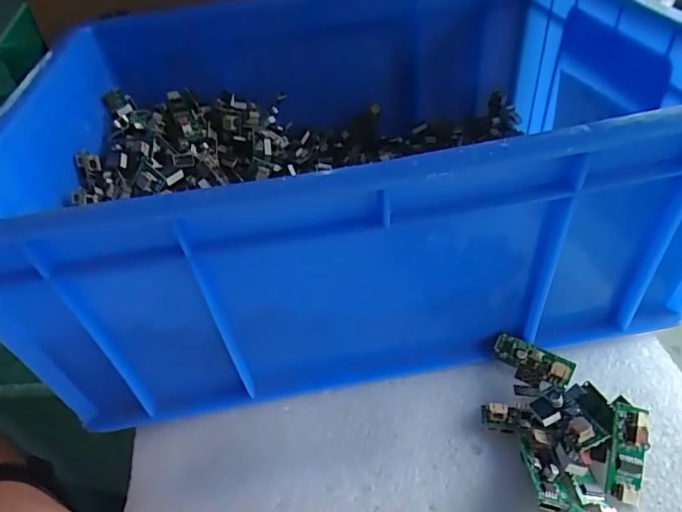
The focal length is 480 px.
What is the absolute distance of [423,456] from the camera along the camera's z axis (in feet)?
0.68

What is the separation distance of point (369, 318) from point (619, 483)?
126mm

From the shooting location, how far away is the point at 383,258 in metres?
0.20

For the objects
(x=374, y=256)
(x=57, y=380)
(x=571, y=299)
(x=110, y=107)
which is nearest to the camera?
(x=374, y=256)

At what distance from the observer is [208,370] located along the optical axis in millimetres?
226

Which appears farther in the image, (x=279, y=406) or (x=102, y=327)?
(x=279, y=406)

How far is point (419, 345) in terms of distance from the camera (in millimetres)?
243

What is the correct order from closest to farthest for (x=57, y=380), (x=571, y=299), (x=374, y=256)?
(x=374, y=256), (x=57, y=380), (x=571, y=299)

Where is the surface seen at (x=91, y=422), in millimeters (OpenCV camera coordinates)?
(-125, 84, 235)

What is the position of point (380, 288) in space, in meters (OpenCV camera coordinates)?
(0.018, 0.015, 0.214)

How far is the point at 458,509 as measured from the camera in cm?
18.8

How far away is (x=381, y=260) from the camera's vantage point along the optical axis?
19.9 centimetres

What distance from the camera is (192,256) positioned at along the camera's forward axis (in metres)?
0.18

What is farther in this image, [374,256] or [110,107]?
[110,107]

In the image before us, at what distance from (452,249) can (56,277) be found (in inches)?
5.96

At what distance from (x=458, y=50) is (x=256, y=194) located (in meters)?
0.33

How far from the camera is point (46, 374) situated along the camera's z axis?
0.702ft

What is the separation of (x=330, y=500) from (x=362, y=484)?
0.62 inches

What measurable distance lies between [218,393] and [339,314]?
0.241 feet

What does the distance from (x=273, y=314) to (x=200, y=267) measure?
44 millimetres

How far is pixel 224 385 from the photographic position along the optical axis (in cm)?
23.3

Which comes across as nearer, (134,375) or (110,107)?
(134,375)

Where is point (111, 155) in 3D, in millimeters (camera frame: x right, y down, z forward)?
(-146, -62, 316)
